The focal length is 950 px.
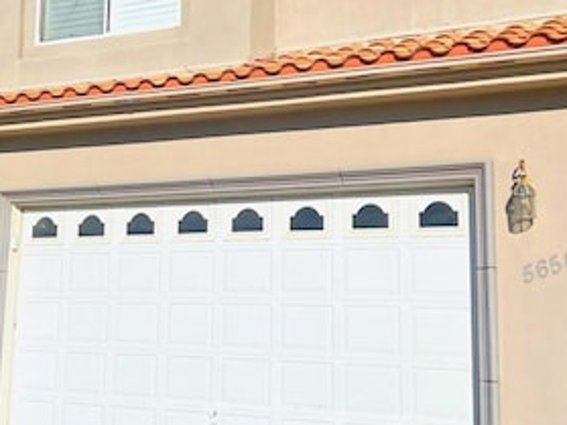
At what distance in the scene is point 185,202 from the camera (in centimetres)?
944

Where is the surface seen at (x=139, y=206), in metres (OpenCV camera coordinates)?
(-1.48, -0.06, 9.66)

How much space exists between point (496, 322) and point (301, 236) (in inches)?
76.0

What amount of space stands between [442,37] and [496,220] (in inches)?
72.4

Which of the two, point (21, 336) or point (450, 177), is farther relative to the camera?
point (21, 336)

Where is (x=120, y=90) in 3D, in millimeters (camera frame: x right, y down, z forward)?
(-1628, -1221, 9392)

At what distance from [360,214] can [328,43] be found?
235cm

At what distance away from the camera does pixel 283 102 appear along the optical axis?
28.8ft

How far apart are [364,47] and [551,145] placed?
1.95m

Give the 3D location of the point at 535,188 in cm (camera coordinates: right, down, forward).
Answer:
(204, -21, 797)

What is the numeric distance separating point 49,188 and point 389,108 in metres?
3.79

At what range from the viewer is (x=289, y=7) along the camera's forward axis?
10.4 m

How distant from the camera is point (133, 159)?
966 cm

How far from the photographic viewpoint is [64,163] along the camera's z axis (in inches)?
394

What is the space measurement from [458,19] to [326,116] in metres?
1.88

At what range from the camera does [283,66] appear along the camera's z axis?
8727 mm

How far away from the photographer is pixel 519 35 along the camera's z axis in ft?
25.8

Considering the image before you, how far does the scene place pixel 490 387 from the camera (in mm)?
7891

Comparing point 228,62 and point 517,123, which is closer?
point 517,123

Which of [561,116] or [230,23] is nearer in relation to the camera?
[561,116]

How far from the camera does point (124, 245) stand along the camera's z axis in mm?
9728
